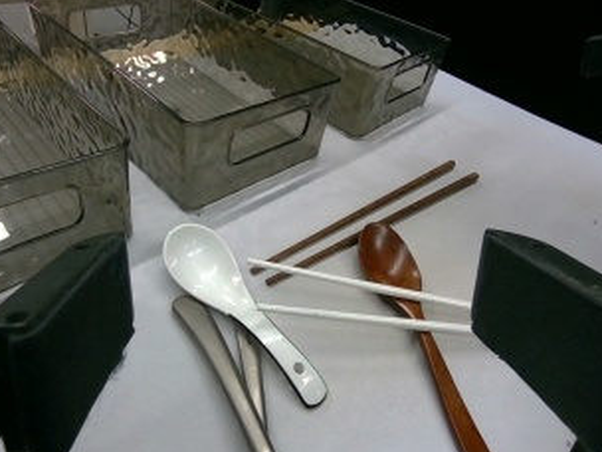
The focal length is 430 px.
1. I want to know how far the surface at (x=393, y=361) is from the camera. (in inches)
About 10.2 in.
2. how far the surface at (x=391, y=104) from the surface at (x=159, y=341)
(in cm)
About 33.6 cm.
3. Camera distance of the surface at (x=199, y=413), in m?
About 0.214 m.
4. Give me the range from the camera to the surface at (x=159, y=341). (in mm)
About 237 mm.
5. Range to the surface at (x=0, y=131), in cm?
About 33.9 cm.
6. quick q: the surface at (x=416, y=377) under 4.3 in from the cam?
No.
